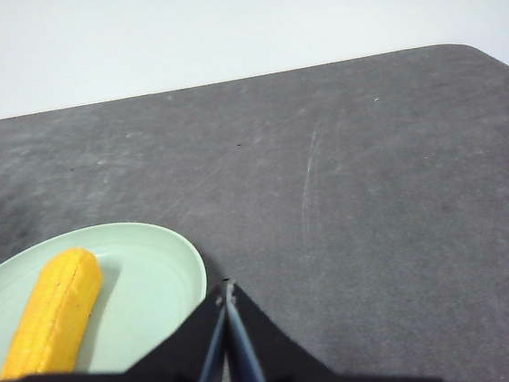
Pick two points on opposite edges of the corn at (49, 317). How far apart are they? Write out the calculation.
True span ~ 4.0 cm
Endpoints: (25, 308), (84, 330)
Span in the image = sqrt((84 - 25)**2 + (330 - 308)**2) = 63 px
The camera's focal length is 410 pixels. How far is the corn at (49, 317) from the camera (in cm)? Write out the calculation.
Depth = focal length * true span / span in the image = 410 * 4.0 / 63 = 26.0 cm
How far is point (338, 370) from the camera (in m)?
0.234
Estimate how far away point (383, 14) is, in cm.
66.8
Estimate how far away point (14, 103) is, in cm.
78.4
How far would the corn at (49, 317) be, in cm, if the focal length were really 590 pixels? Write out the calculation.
Depth = focal length * true span / span in the image = 590 * 4.0 / 63 = 37.5 cm
